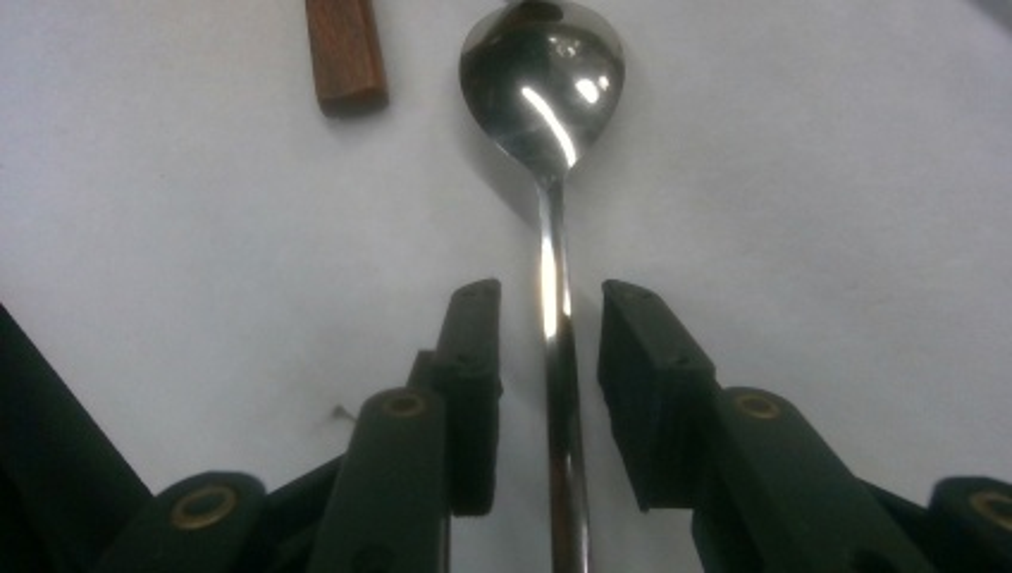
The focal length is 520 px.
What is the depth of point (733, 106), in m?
0.122
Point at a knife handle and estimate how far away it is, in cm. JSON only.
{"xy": [349, 77], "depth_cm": 11.8}
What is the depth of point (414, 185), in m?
0.125
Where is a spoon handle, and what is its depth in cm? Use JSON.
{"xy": [571, 519], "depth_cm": 8.9}
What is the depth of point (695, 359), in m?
0.071
